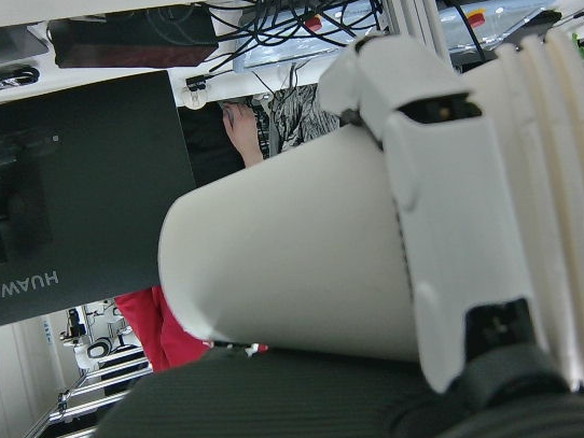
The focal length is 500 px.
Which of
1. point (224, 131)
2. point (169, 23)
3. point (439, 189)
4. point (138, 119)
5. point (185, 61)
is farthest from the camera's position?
point (224, 131)

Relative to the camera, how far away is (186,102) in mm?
1156

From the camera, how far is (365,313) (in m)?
0.105

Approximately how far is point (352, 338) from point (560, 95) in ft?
0.206

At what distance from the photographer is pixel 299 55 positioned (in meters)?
0.996

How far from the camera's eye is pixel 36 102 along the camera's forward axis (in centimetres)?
73.1

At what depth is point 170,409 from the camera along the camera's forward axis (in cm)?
9.0

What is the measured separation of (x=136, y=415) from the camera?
0.089 metres

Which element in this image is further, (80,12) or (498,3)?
(498,3)

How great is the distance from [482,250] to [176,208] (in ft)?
0.287

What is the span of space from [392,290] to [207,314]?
0.051 meters

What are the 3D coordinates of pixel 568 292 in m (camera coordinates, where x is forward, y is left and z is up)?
(0.083, -0.046, -0.012)

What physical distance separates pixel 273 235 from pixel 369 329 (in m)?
0.030

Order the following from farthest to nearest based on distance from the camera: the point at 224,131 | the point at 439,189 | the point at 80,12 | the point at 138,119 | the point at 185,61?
the point at 224,131
the point at 185,61
the point at 138,119
the point at 80,12
the point at 439,189

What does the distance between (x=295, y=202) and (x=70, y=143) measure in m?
0.699

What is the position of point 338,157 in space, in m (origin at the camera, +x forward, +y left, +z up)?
(0.110, -0.010, 0.014)

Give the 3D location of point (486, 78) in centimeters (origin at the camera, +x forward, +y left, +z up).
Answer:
(9.3, -3.7, 2.7)

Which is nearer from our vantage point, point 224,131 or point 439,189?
point 439,189

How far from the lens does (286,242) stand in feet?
0.365

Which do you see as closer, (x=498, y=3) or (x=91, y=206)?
(x=91, y=206)

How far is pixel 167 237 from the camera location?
13.6 centimetres

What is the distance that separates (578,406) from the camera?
0.071m
